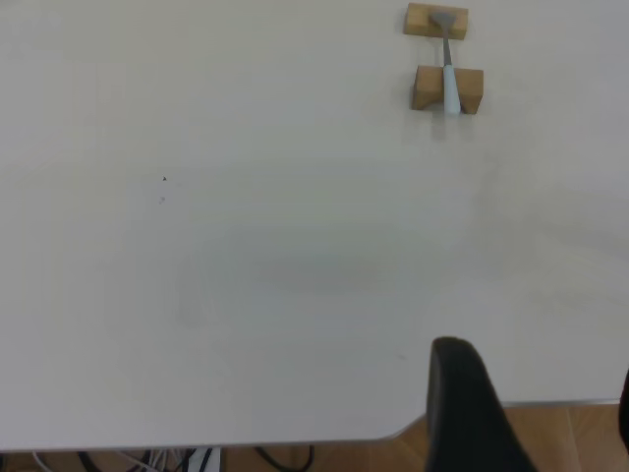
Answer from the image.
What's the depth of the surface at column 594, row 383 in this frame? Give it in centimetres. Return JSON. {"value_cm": 46.3}
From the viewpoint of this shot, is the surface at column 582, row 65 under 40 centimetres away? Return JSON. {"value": false}
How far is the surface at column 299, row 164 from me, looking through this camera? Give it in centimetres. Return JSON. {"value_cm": 55.2}
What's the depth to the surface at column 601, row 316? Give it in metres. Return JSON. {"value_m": 0.486}
